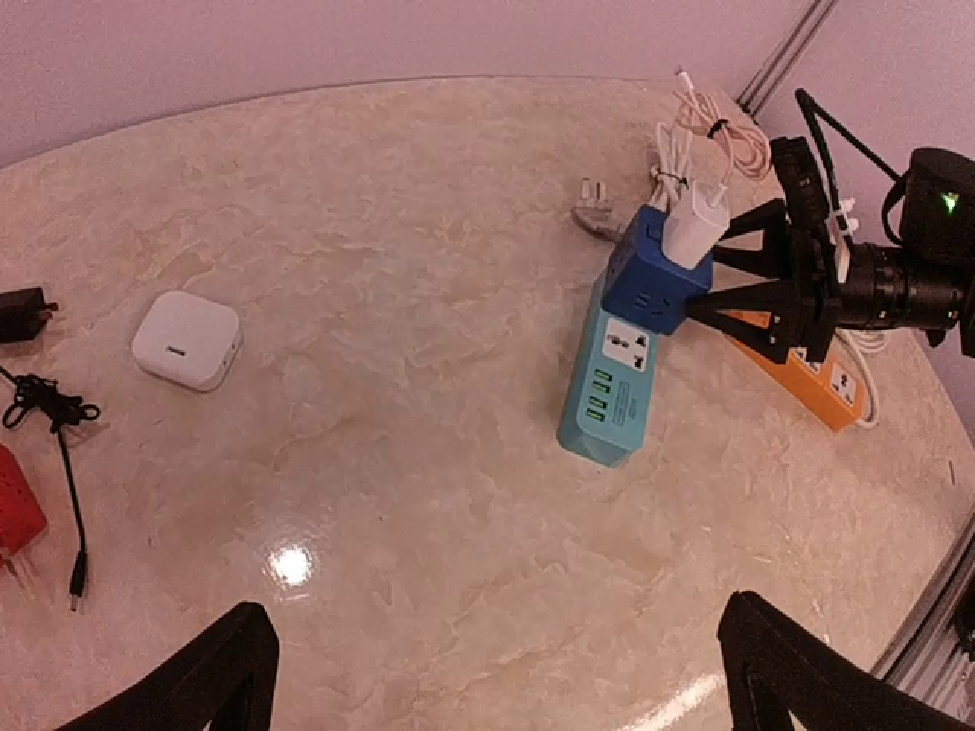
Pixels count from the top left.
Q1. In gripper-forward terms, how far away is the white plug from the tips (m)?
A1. Roughly 0.252 metres.

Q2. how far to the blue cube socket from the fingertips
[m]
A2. Around 0.288 metres to the blue cube socket.

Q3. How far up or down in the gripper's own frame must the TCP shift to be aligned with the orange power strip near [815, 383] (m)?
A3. It's 0.109 metres down.

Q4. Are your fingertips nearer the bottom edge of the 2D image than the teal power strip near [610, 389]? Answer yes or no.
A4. Yes.

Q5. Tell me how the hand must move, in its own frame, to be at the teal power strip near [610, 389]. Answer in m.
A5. It's 0.079 metres right, 0.077 metres down and 0.239 metres forward.

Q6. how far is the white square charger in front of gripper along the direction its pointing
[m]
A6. It's 0.215 metres.

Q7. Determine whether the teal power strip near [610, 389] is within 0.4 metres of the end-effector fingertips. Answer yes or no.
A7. yes

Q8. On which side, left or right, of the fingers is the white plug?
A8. Going by the photo, right.

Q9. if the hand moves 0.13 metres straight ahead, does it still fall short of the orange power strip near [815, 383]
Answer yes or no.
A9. yes

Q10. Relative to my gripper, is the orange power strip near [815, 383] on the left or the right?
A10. Looks like right.

